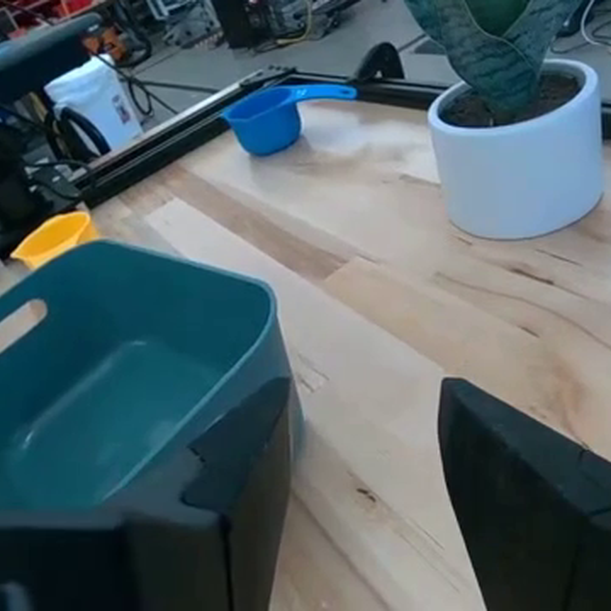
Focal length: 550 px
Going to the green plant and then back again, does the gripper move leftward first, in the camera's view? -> No
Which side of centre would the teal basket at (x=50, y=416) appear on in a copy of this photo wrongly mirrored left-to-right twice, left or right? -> Left
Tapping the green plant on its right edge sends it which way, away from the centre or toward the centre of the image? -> Toward the centre
